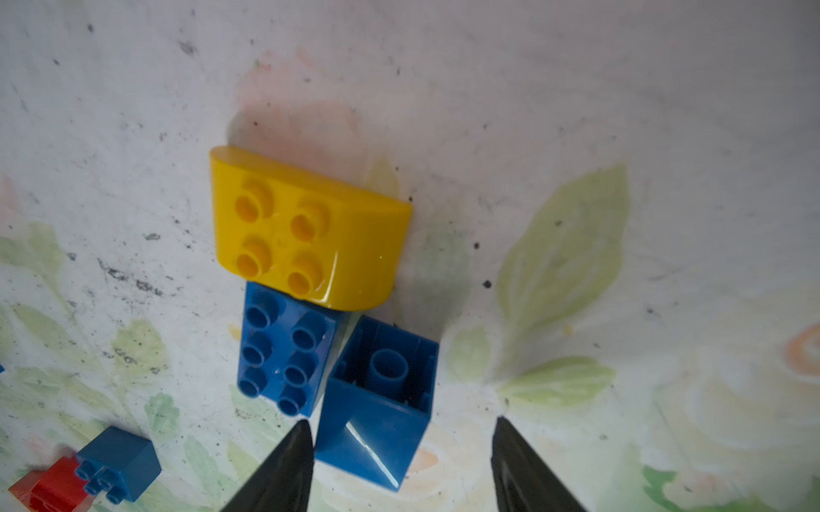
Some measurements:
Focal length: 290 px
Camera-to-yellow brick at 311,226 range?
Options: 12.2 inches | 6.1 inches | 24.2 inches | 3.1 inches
3.1 inches
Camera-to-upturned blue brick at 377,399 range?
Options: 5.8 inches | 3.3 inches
3.3 inches
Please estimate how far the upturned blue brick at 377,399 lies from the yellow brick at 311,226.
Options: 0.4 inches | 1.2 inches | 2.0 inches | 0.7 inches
2.0 inches
